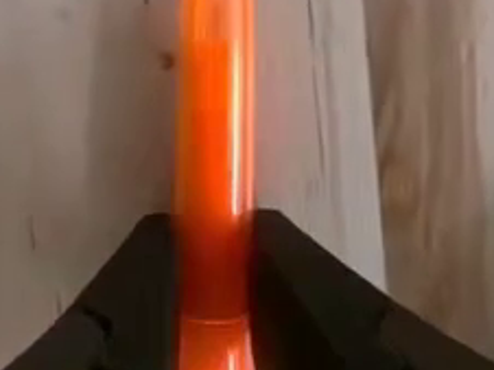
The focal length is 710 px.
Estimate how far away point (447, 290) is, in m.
0.113
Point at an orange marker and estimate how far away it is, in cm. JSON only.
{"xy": [215, 12], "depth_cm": 9.6}
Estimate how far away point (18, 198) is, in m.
0.104
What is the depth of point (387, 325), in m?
0.069
